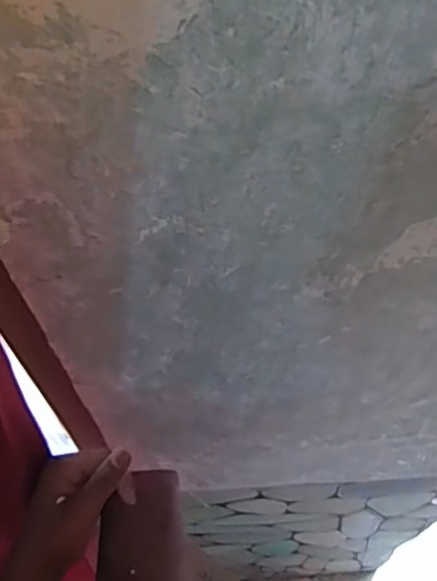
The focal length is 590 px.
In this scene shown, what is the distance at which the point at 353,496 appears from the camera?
102.9cm

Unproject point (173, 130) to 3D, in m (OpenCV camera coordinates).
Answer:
(-0.025, -0.090, 0.340)

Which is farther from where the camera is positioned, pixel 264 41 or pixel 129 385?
pixel 129 385

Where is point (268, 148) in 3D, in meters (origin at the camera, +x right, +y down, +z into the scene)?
(0.030, -0.084, 0.355)

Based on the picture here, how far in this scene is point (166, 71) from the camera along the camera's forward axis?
310 millimetres

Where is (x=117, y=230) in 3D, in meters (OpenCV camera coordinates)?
(-0.068, -0.041, 0.410)

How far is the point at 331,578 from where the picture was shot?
5.586 ft

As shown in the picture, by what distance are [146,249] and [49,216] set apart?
0.070 metres

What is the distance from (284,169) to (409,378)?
0.361 m

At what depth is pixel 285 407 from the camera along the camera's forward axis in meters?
0.675

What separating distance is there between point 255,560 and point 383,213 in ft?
4.211

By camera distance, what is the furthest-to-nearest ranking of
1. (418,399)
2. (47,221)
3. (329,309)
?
(418,399), (329,309), (47,221)

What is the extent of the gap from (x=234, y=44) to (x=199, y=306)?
235mm

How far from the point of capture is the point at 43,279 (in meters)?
0.455

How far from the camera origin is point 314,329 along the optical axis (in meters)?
0.534

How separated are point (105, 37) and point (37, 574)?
377 mm

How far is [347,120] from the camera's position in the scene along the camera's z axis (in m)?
0.342

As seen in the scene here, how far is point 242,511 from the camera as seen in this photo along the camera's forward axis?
1067 mm

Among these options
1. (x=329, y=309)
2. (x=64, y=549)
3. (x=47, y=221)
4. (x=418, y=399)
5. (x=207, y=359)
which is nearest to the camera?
(x=47, y=221)

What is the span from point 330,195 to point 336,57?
101 mm

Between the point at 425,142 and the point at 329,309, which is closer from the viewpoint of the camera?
the point at 425,142

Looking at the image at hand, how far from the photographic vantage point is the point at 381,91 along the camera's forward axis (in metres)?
0.324

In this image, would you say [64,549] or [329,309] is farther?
[329,309]
